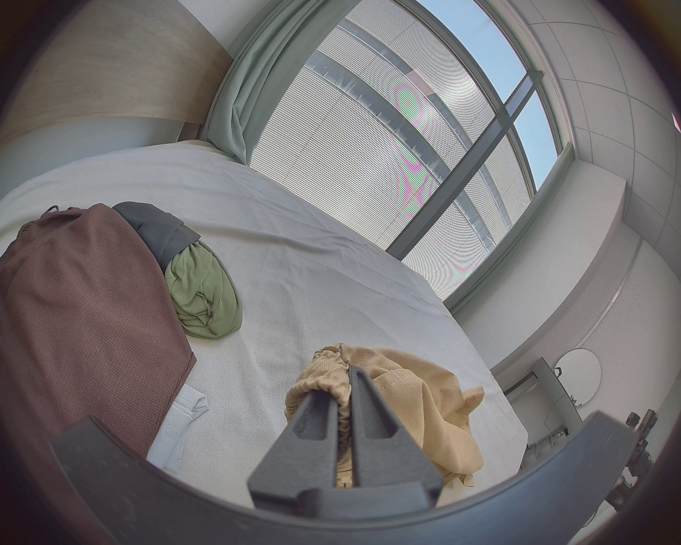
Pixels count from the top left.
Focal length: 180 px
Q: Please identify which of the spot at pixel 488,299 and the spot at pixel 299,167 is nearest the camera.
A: That would be the spot at pixel 299,167.
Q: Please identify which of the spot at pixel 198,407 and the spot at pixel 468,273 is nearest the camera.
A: That would be the spot at pixel 198,407.
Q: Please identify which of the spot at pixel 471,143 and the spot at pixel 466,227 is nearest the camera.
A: That would be the spot at pixel 471,143.
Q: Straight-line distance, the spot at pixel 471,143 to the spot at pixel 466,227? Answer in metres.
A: About 0.73 m apart.
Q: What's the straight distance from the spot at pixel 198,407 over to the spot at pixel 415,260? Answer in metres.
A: My estimate is 1.64 m.
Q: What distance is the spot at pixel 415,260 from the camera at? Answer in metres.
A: The camera is 1.54 m from the spot at pixel 415,260.
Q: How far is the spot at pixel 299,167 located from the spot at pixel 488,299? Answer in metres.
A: About 2.10 m.
